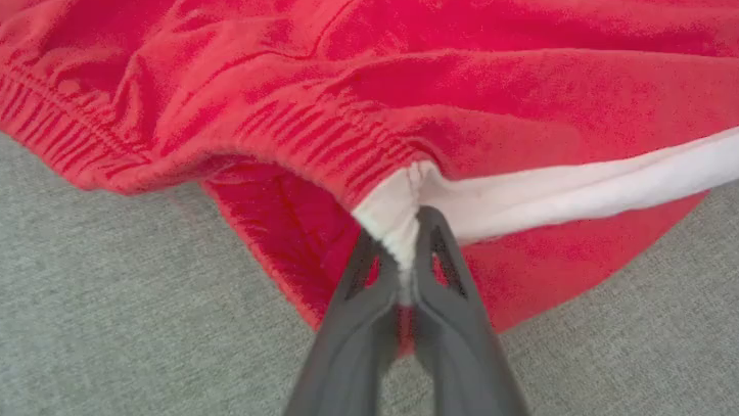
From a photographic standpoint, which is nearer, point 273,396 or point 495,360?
point 495,360

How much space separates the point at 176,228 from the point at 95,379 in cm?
4.6

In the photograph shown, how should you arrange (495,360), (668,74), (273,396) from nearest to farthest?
1. (495,360)
2. (273,396)
3. (668,74)

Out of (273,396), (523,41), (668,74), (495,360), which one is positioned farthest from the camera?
(523,41)

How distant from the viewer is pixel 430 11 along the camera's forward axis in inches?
7.37

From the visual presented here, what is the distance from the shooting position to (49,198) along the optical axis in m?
0.170

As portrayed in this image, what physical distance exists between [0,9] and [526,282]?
0.620ft

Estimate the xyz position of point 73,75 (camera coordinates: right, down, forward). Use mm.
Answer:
(-90, -41, 158)

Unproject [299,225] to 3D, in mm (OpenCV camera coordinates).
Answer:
(-20, 5, 149)

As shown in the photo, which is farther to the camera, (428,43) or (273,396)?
(428,43)

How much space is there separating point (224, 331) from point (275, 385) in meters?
0.021

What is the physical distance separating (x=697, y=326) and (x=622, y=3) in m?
0.135

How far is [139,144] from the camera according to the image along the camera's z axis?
15.5 cm

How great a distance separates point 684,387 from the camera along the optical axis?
0.514 feet

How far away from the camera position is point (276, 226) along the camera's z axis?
5.91 inches

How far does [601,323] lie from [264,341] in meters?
0.105

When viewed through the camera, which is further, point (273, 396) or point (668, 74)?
point (668, 74)

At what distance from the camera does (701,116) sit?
17.8cm

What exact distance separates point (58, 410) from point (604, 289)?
0.532ft

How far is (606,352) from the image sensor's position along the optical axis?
15.9cm

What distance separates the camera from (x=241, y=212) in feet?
0.496

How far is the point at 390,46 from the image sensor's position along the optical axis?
7.34 inches

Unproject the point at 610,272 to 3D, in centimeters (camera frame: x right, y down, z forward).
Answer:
(8.2, 2.2, 16.8)
